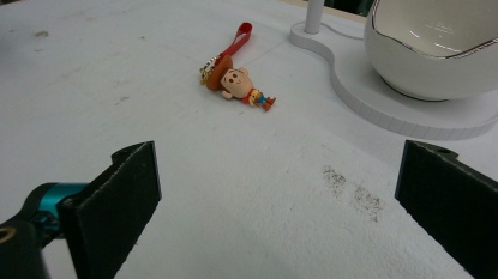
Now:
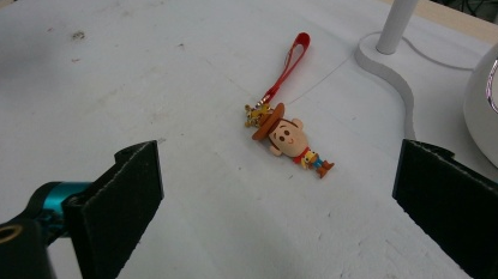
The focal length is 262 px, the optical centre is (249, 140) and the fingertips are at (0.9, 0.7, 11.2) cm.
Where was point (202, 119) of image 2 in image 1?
[162, 82]
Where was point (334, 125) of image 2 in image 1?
[275, 79]
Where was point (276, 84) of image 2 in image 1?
[225, 51]
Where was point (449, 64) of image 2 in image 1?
[359, 37]
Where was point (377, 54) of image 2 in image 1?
[305, 34]
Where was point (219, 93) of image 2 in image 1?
[177, 66]
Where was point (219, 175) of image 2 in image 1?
[178, 116]
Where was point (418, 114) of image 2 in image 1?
[338, 65]
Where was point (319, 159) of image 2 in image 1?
[264, 97]
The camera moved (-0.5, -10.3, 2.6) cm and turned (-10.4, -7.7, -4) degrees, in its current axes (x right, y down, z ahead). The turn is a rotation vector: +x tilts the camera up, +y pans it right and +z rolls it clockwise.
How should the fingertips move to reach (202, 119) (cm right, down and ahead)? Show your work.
Same point in image 1: (162, 82)
Lens distortion: small
Corrected for the turn = (162, 82) rotated by (10.4, 7.7, 4) degrees = (202, 27)
Shift in y = 27 - 119 = -92 px
Pixels from centre = 27 - 140 = -113 px
Depth = (focal length × move down - pixels from centre × move ahead) / shift = (262 × (-10.3) - (-113) × 2.6) / (-92) = (-2698.6 - (-293.8)) / (-92) = -2404.8 / (-92) = 26.1 cm
Right of the camera = (x - centre x) × depth / focal length = (202 - 249) × 26.1 / 262 = -4.7 cm
Down from the camera = (y - centre y) × depth / focal length = (119 - 140) × 26.1 / 262 = -2.1 cm
Offset = (right, down, depth) - fingertips = (-4.7, -2.1, 26.1) - (0.9, 0.7, 11.2) = (-5.6, -2.8, 14.9) cm
Would closing now pinch that exact spot? no
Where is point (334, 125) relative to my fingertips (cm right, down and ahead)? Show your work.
Same point in image 1: (275, 79)
Lens distortion: small
Corrected for the turn = (275, 79) rotated by (10.4, 7.7, 4) degrees = (321, 27)
Shift in y = 27 - 125 = -98 px
Pixels from centre = 27 - 140 = -113 px
Depth = (focal length × move down - pixels from centre × move ahead) / shift = (262 × (-10.3) - (-113) × 2.6) / (-98) = (-2698.6 - (-293.8)) / (-98) = -2404.8 / (-98) = 24.5 cm
Right of the camera = (x - centre x) × depth / focal length = (334 - 249) × 24.5 / 262 = 7.9 cm
Down from the camera = (y - centre y) × depth / focal length = (125 - 140) × 24.5 / 262 = -1.4 cm
Offset = (right, down, depth) - fingertips = (7.9, -1.4, 24.5) - (0.9, 0.7, 11.2) = (7.0, -2.1, 13.3) cm
Would closing now pinch that exact spot? no
